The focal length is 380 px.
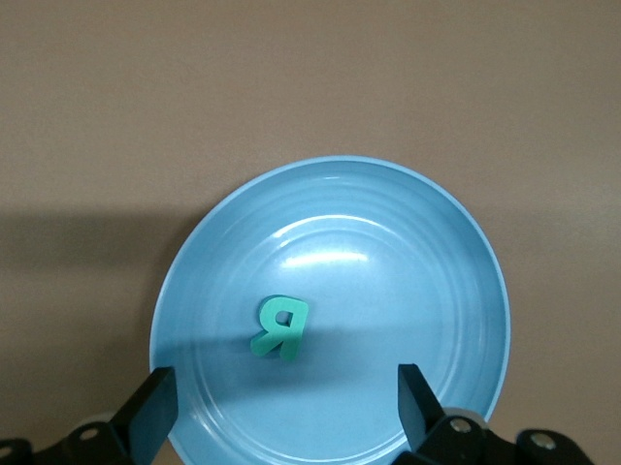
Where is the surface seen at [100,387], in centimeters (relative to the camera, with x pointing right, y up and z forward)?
(-11.0, -8.0, 19.4)

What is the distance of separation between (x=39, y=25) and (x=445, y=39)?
0.225 m

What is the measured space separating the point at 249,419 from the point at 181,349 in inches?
2.21

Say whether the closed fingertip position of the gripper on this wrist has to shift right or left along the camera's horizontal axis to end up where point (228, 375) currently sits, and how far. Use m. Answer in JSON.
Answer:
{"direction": "left", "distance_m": 0.034}

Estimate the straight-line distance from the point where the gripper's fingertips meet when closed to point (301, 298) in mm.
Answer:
53

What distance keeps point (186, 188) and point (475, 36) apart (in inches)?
8.00

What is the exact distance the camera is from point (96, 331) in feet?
0.633

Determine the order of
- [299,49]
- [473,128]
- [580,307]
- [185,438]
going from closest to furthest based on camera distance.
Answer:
[185,438] < [299,49] < [473,128] < [580,307]

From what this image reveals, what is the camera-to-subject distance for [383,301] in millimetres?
222

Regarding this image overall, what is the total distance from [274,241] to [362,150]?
0.248 ft

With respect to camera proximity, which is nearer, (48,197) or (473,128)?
(48,197)

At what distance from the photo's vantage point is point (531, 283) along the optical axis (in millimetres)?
250

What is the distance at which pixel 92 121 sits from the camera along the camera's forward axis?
191mm

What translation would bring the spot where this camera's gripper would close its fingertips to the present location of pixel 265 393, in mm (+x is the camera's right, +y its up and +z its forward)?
(-15, -29, 43)

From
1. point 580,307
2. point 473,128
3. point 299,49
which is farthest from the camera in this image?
point 580,307

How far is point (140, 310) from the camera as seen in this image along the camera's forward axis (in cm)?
19.7

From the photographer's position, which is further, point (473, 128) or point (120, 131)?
point (473, 128)

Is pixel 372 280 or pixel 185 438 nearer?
pixel 185 438

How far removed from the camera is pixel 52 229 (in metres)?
0.188

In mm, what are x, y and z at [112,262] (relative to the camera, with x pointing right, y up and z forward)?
(-104, -15, 194)

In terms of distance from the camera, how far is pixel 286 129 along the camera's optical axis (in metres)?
0.213

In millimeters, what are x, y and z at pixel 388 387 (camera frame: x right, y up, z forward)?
(45, -92, 222)

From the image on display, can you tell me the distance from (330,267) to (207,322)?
0.240 feet

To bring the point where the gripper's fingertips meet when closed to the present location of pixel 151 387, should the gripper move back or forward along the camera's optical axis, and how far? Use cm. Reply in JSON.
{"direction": "back", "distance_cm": 3.4}

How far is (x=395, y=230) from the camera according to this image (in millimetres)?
221

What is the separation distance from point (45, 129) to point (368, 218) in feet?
0.572

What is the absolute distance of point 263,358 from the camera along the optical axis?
207mm
